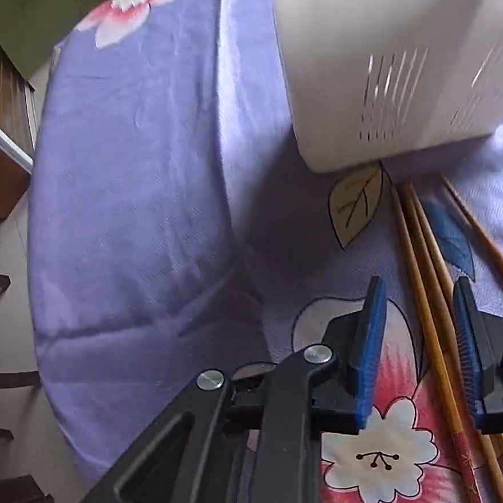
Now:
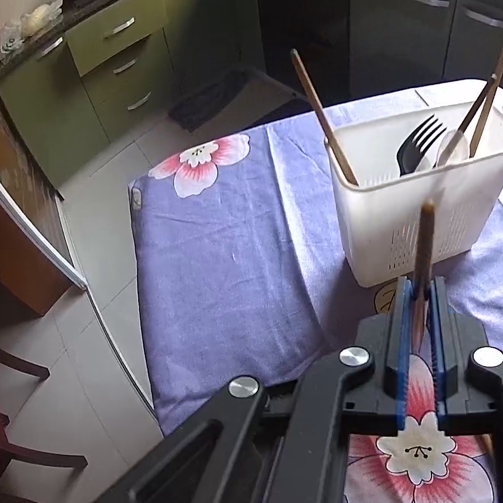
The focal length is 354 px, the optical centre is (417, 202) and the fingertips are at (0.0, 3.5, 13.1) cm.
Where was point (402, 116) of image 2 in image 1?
out of view
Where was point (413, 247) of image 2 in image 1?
[405, 108]
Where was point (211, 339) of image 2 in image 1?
[91, 246]
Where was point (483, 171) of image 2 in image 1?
out of view
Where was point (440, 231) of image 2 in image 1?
[461, 83]
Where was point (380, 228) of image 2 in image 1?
[343, 40]
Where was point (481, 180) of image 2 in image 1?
out of view
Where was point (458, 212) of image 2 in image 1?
[499, 56]
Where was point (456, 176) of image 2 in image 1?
out of view
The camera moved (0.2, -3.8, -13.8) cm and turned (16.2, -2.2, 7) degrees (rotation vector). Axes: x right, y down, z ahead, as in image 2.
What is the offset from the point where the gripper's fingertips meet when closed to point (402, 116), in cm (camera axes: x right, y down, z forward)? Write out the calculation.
Same point in image 1: out of view, so can't triangulate
Estimated depth ≈ 26.3 cm
Right of the camera = (x - centre x) · depth / focal length = (402 - 417) · 26.3 / 354 = -1.1 cm
Down from the camera = (y - centre y) · depth / focal length = (116 - 202) · 26.3 / 354 = -6.4 cm
From the fingertips = (right, down, depth) - fingertips = (-1.1, -6.4, 26.3) - (0.0, 3.5, 13.1) = (-1.1, -9.9, 13.2) cm
Between the fingers? no
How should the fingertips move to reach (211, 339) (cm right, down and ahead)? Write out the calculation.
Same point in image 1: (91, 246)
Lens distortion: too large to triangulate
Estimated depth ≈ 27.9 cm
Right of the camera ≈ -19.8 cm
Down from the camera ≈ 13.2 cm
From the fingertips = (right, down, depth) - fingertips = (-19.8, 13.2, 27.9) - (0.0, 3.5, 13.1) = (-19.8, 9.7, 14.8) cm
Between the fingers? no
